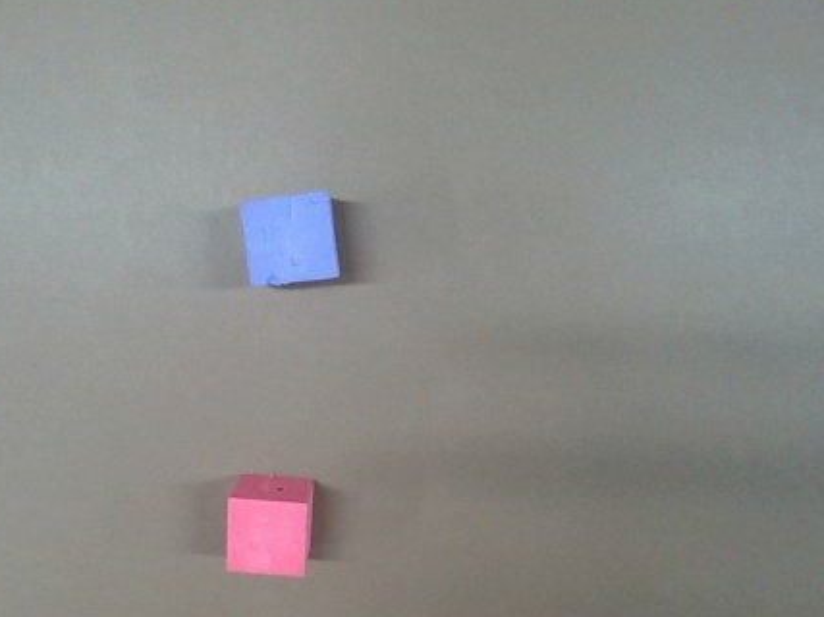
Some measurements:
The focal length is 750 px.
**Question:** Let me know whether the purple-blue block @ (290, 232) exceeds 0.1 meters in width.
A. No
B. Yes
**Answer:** A

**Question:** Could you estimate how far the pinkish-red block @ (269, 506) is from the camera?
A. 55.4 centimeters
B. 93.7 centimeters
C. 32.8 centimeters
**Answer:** A

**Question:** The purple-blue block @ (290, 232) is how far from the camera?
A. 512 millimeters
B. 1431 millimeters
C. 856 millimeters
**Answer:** A

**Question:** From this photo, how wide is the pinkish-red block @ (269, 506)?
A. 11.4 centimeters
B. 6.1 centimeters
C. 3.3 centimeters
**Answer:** B

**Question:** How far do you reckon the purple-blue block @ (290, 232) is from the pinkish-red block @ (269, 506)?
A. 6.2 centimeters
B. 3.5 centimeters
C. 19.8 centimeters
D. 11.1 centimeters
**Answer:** C

